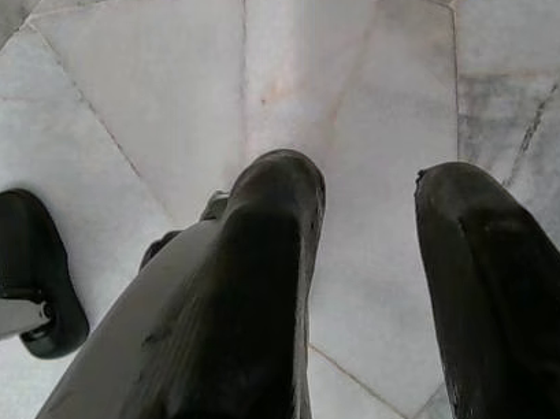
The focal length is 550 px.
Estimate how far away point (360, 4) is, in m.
0.637
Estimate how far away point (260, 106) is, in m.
0.639
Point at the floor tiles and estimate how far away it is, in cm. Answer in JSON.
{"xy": [145, 73], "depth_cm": 63.0}
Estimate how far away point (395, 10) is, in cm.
64.0
